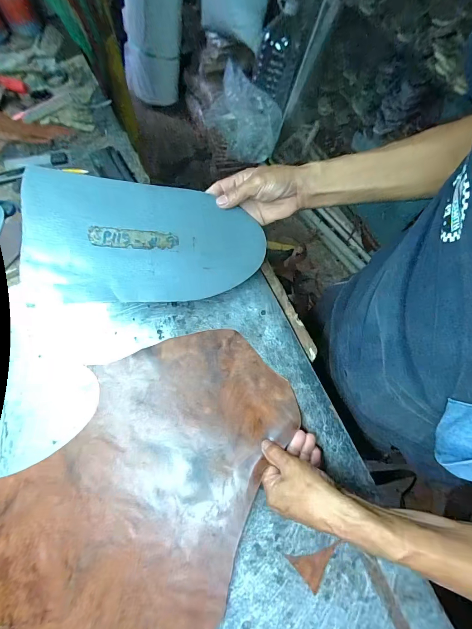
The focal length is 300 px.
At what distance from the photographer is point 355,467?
0.40 m

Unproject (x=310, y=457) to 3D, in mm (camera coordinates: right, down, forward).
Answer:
(96, 184, 385)

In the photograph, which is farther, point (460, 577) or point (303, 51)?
point (303, 51)

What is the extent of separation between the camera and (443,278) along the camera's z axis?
9.98 inches

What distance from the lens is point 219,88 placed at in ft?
5.30

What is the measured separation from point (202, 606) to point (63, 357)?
0.35 metres

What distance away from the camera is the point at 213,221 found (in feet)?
1.38

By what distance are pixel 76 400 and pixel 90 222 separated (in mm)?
242

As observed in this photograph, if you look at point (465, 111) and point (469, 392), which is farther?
point (465, 111)

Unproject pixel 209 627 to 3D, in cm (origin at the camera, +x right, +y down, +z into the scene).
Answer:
(-2.9, 34.1, 32.6)

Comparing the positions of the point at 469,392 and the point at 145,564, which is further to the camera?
the point at 145,564

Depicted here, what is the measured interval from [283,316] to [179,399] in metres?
0.20

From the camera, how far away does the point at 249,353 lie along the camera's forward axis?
0.44m

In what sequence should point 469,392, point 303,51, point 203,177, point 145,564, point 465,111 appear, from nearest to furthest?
point 469,392 < point 145,564 < point 465,111 < point 303,51 < point 203,177

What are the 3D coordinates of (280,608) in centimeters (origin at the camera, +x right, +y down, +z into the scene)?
(5.1, 34.2, 34.8)

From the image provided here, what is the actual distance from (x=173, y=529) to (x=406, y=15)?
180.0 centimetres

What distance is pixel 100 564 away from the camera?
0.35m

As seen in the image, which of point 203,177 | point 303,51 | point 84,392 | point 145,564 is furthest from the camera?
point 203,177

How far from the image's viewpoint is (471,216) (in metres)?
0.21

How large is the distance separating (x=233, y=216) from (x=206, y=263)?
8.2 cm

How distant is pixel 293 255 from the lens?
154.8 cm

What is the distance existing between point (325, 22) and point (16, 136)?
1.34 metres

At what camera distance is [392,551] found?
10.54 inches
